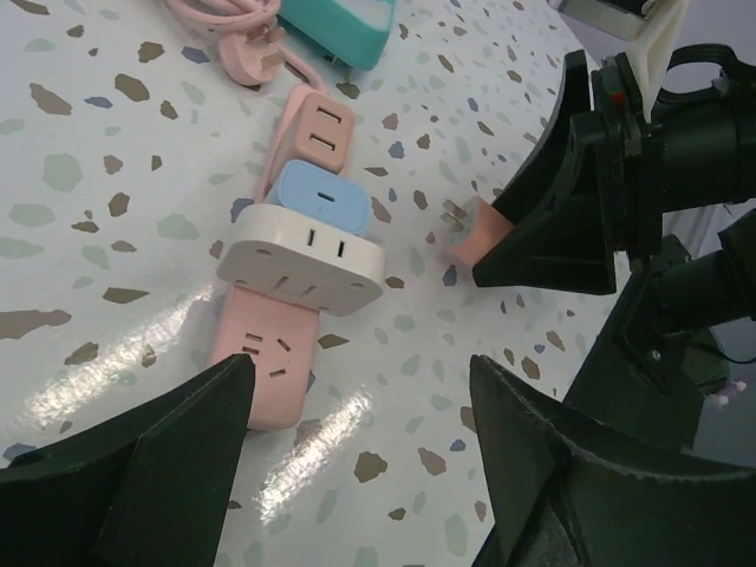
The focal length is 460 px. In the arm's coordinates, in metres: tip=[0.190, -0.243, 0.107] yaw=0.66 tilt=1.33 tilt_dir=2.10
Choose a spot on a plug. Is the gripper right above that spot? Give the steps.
Plug: pixel (292, 259)
Spot straight below the gripper: (288, 404)
Offset right in the picture ≈ -0.019 m
Offset up in the picture ≈ 0.044 m
Picture right, in the arm's axes = (cos(yaw), sin(yaw)) = (cos(0.66), sin(0.66)) = (0.790, 0.613)
Picture up, in the arm's axes = (-sin(yaw), cos(yaw)) = (-0.613, 0.790)
Move = offset right * picture right + offset up * picture up = -0.019 * (0.790, 0.613) + 0.044 * (-0.613, 0.790) = (-0.042, 0.023) m
Goal = tip + move = (0.190, -0.243) + (-0.042, 0.023) = (0.148, -0.220) m
Length of the move = sqrt((-0.042)^2 + 0.023^2) = 0.048 m
Lined up (within 0.02 m)? 0.048 >= 0.02, so no
